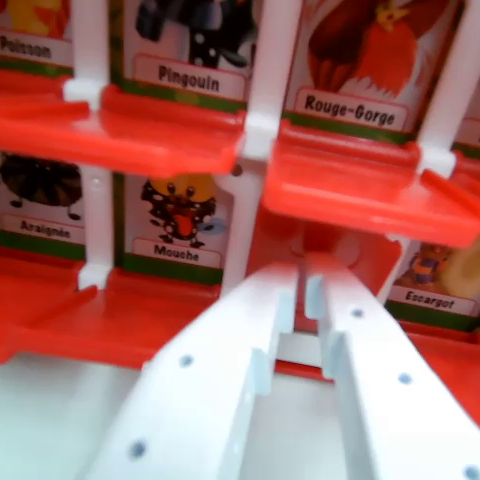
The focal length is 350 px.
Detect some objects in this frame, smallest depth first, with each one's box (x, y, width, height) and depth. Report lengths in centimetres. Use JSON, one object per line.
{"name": "animal picture card", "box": [285, 0, 173, 143], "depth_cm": 6.1}
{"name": "animal picture card", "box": [110, 0, 152, 112], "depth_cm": 6.2}
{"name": "animal picture card", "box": [115, 174, 118, 111], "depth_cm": 7.9}

